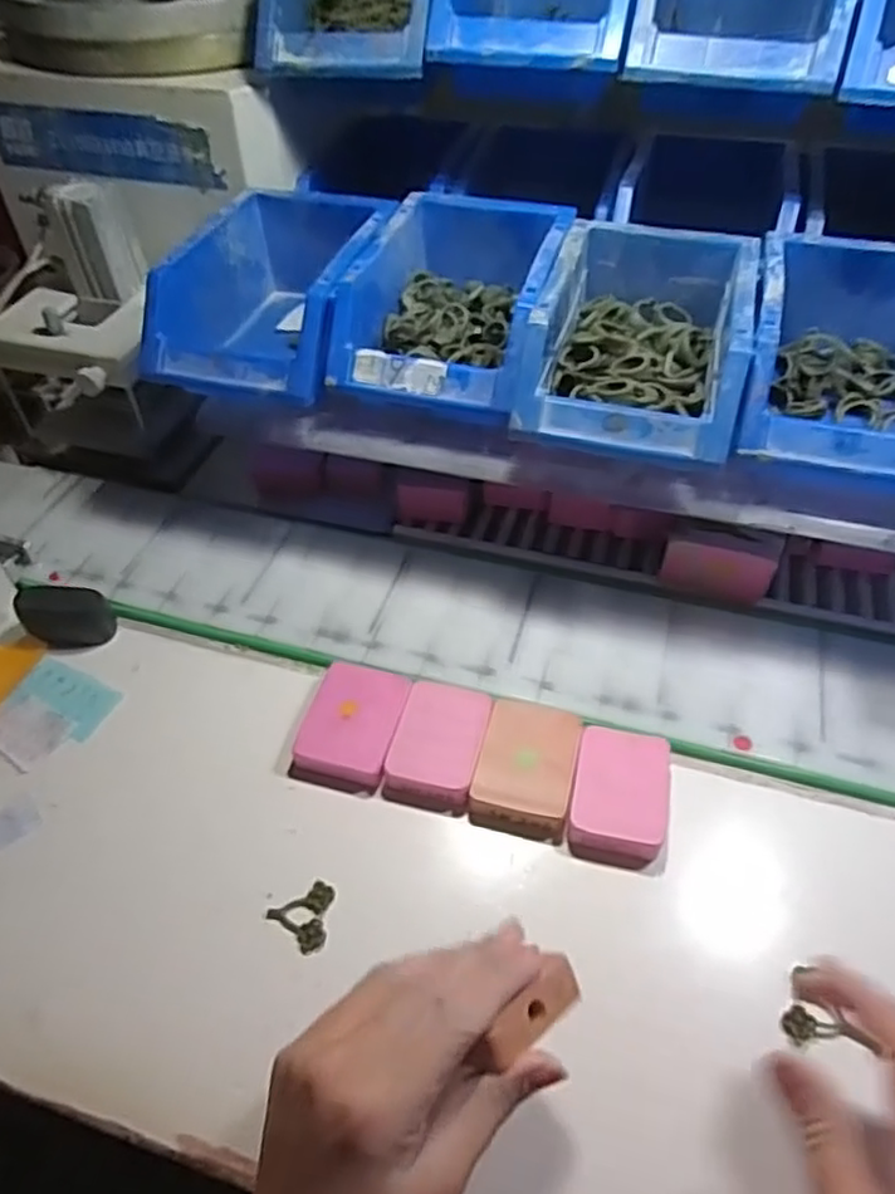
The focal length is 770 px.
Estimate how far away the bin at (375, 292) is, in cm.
52.5
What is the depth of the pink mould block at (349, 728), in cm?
46.4
